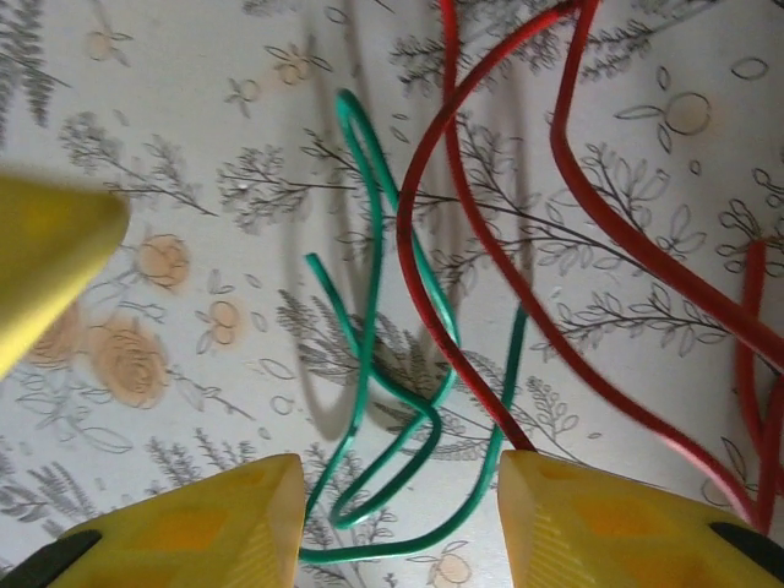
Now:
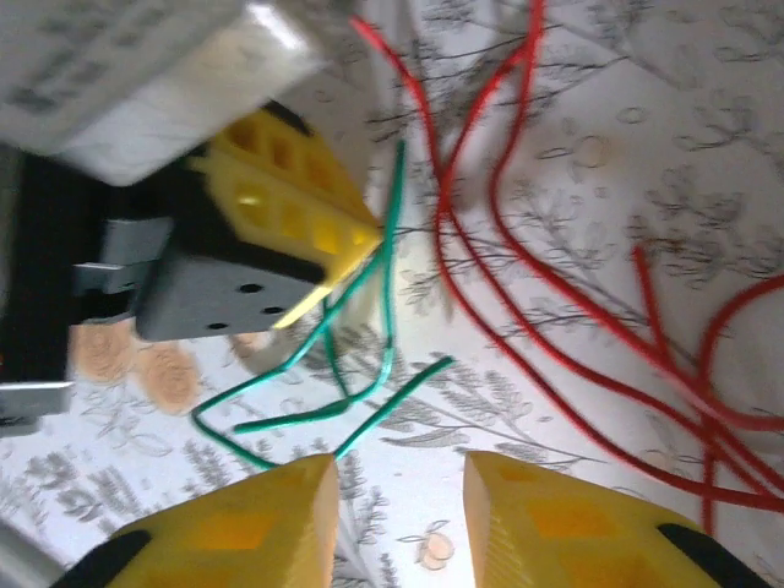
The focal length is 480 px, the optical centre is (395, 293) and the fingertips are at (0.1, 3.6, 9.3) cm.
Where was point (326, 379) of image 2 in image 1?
[328, 375]
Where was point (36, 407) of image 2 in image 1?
out of view
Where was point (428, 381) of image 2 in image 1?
[454, 385]
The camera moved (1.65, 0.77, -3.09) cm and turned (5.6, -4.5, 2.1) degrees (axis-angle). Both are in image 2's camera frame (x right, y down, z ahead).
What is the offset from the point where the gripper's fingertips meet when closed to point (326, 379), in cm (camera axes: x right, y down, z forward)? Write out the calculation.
Same point in image 1: (328, 375)
Lens distortion: small
Without the rotation = (328, 375) rotated by (-5.6, 4.5, -2.1) degrees = (369, 425)
Disparity in y = 425 − 379 = 46 px
Pixels from centre = 425 − 293 = 132 px
Depth = (focal length × move down − pixels from centre × move ahead) ÷ disparity = (480 × 0.77 − 132 × (-3.09)) ÷ 46 = (369.6 − (-407.88)) ÷ 46 = 777.48 ÷ 46 = 16.9 cm
Right of the camera = (x − centre x) × depth ÷ focal length = (326 − 395) × 16.9 ÷ 480 = -2.4 cm
Down from the camera = (y − centre y) × depth ÷ focal length = (379 − 293) × 16.9 ÷ 480 = 3.0 cm
From the fingertips = (right, down, depth) − fingertips = (-2.4, 3.0, 16.9) − (0.1, 3.6, 9.3) = (-2.5, -0.6, 7.6) cm
Between the fingers? no
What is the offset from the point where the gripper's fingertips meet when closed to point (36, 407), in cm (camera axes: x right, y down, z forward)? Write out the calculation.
Same point in image 1: out of view, so can't triangulate
Depth by eye ≈ 7.7 cm
Right of the camera = (x − centre x) × depth ÷ focal length = (36 − 395) × 7.7 ÷ 480 = -5.8 cm
Down from the camera = (y − centre y) × depth ÷ focal length = (407 − 293) × 7.7 ÷ 480 = 1.8 cm
From the fingertips = (right, down, depth) − fingertips = (-5.8, 1.8, 7.7) − (0.1, 3.6, 9.3) = (-5.9, -1.8, -1.6) cm
Between the fingers? no
